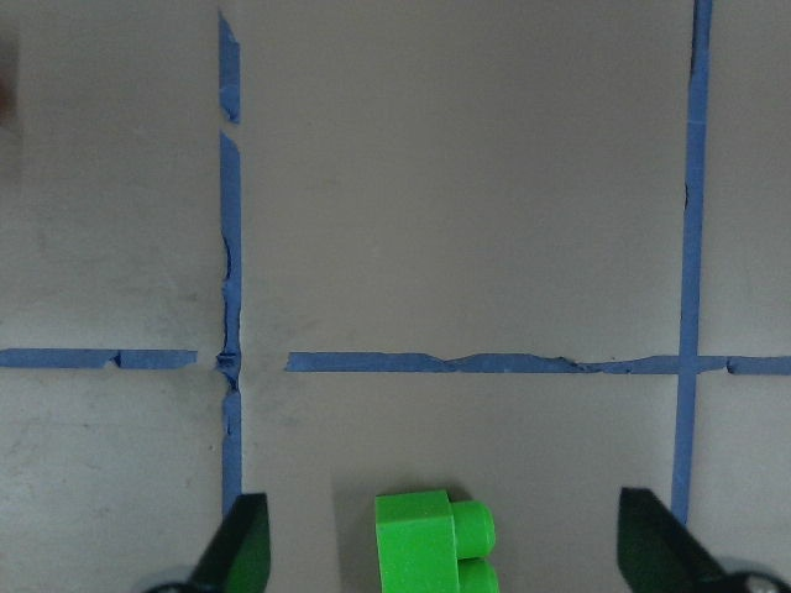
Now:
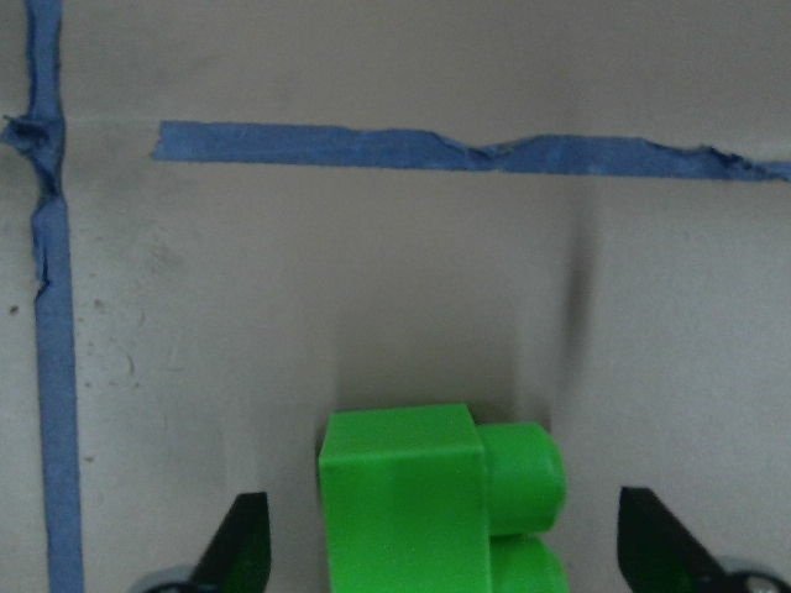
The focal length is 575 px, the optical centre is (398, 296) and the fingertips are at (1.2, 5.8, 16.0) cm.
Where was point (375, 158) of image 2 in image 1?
[396, 367]
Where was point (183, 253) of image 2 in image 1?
[299, 417]
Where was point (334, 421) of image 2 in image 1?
[377, 502]
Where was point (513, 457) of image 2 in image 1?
[468, 519]
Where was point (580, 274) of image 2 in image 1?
[501, 422]
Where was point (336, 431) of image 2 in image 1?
[380, 508]
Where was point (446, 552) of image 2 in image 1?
[436, 568]
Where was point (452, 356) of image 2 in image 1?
[438, 464]
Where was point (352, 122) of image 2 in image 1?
[385, 350]
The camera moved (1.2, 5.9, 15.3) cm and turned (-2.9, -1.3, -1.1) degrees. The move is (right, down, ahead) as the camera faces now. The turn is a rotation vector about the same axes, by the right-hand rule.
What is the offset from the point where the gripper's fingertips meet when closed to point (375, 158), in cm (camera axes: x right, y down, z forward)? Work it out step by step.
In image 1: (396, 367)
Lens distortion: small
With the camera's turn undone = (396, 367) rotated by (2.9, 1.3, 1.1) degrees = (408, 338)
Shift in y = 338 - 158 = 180 px
Pixels from centre = 338 - 296 = 42 px
Depth = (focal length × move down - pixels from centre × move ahead) / shift = (575 × 5.9 - 42 × 15.3) / 180 = (3392.5 - 642.6) / 180 = 2749.9 / 180 = 15.3 cm
Right of the camera = (x - centre x) × depth / focal length = (375 - 398) × 15.3 / 575 = -0.6 cm
Down from the camera = (y - centre y) × depth / focal length = (158 - 296) × 15.3 / 575 = -3.7 cm
Offset = (right, down, depth) - fingertips = (-0.6, -3.7, 15.3) - (1.2, 5.8, 16.0) = (-1.8, -9.5, -0.7) cm
Between the fingers? no
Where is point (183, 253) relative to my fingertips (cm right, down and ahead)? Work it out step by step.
In image 1: (299, 417)
Lens distortion: small
With the camera's turn undone = (299, 417) rotated by (2.9, 1.3, 1.1) degrees = (311, 385)
Shift in y = 385 - 253 = 132 px
Pixels from centre = 385 - 296 = 89 px
Depth = (focal length × move down - pixels from centre × move ahead) / shift = (575 × 5.9 - 89 × 15.3) / 132 = (3392.5 - 1361.7) / 132 = 2030.8 / 132 = 15.4 cm
Right of the camera = (x - centre x) × depth / focal length = (183 - 398) × 15.4 / 575 = -5.8 cm
Down from the camera = (y - centre y) × depth / focal length = (253 - 296) × 15.4 / 575 = -1.2 cm
Offset = (right, down, depth) - fingertips = (-5.8, -1.2, 15.4) - (1.2, 5.8, 16.0) = (-7.0, -7.0, -0.6) cm
Between the fingers? no
